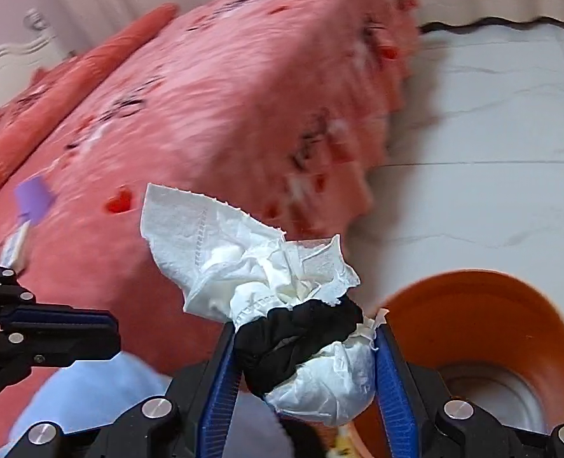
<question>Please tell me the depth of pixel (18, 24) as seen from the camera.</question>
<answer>Around 190.5 centimetres</answer>
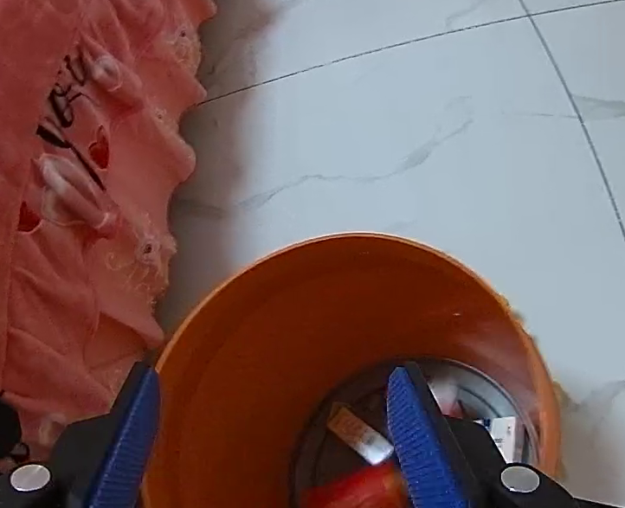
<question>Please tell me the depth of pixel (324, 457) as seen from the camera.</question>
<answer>Around 48.7 centimetres</answer>
